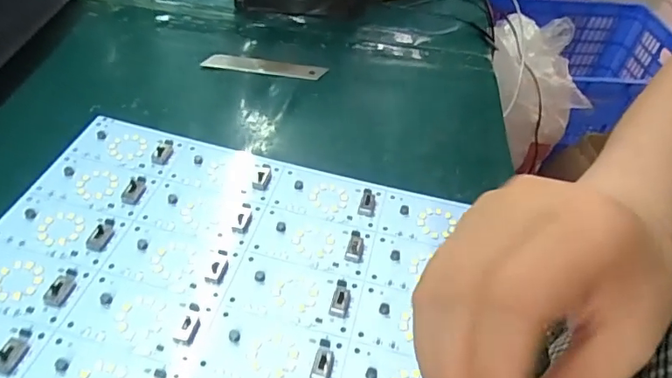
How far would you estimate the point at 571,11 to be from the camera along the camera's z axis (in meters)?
1.393

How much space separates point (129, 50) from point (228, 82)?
0.090m

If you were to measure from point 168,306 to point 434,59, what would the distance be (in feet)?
1.087

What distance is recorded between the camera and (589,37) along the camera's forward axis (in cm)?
144.1

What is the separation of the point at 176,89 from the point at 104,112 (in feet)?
0.180

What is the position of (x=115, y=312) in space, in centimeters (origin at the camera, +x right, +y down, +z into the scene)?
(-9.7, 5.4, 22.5)

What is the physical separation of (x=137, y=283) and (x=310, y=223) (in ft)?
0.292

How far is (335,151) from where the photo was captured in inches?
14.15

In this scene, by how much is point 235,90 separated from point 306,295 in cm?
20.9

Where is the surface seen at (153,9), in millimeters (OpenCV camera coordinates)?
(-169, -166, 471)

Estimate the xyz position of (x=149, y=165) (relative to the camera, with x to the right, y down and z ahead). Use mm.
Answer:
(-105, -13, 287)

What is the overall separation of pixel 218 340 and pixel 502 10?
0.813 m

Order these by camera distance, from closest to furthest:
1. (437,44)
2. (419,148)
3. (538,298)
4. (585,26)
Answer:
(538,298), (419,148), (437,44), (585,26)

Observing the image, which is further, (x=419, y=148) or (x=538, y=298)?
(x=419, y=148)

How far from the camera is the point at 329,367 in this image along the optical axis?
8.41 inches

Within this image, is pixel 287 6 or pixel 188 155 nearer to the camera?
pixel 188 155

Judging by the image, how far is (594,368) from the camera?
160mm

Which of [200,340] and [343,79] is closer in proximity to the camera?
[200,340]

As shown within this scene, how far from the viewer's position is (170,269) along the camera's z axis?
0.797 feet

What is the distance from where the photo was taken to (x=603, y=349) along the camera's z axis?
0.161 metres

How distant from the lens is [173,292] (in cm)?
23.4

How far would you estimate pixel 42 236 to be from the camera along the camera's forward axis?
9.73 inches

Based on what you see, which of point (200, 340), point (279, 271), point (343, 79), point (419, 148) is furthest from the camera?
point (343, 79)
